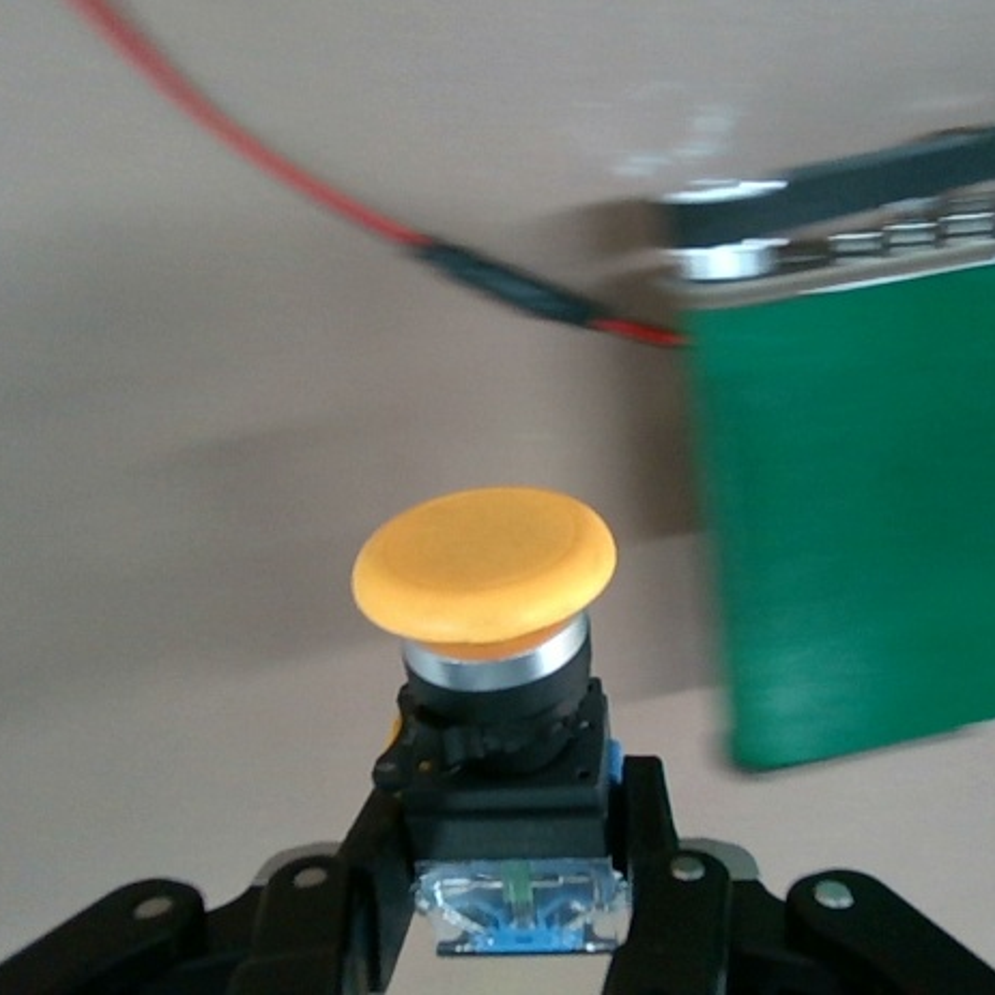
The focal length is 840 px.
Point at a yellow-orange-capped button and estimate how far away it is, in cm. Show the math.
Position in the image: (476, 574)
Opposite edges: (353, 573), (611, 573)
Size in the image = 611 − 353 = 258 px
Physical size ≈ 3.9 cm
Depth = focal length × physical size / size in the image = 840 × 3.9 / 258 = 12.7 cm
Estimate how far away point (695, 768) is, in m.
0.355
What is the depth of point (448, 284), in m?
0.252
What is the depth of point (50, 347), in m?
0.242
